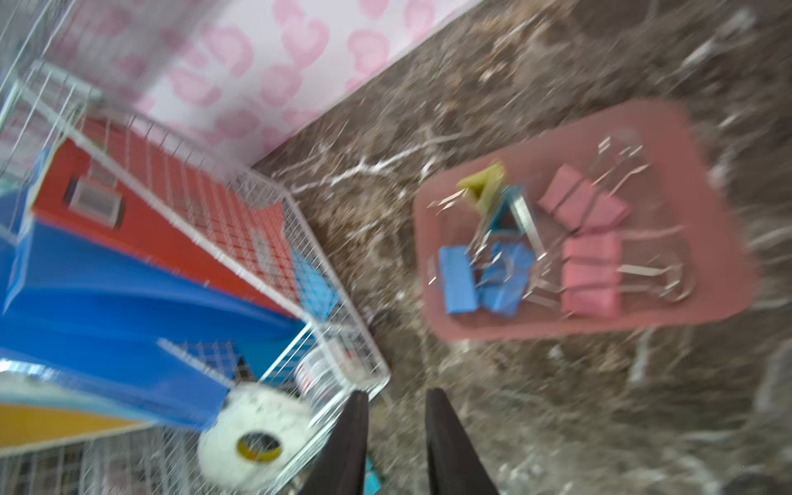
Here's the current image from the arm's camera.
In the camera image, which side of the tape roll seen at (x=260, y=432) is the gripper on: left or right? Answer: right
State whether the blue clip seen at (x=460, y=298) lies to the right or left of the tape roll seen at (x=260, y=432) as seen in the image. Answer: right
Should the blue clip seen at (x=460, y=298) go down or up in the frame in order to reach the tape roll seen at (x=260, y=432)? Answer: down
